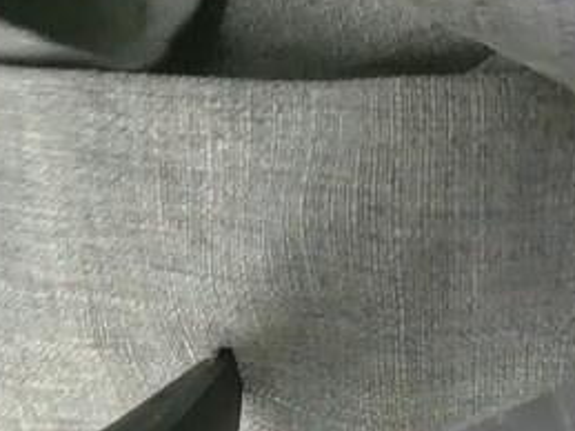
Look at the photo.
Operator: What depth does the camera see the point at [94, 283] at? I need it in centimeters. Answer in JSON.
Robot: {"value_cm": 15.7}
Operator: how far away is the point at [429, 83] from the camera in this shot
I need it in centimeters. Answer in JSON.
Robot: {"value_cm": 13.7}
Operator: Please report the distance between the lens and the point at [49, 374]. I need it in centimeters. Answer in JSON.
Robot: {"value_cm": 16.4}
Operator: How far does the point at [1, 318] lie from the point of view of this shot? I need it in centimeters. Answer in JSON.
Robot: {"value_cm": 16.4}
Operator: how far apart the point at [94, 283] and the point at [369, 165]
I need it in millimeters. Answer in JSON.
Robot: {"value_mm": 53}
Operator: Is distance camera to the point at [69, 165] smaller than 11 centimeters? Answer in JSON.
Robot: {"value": false}
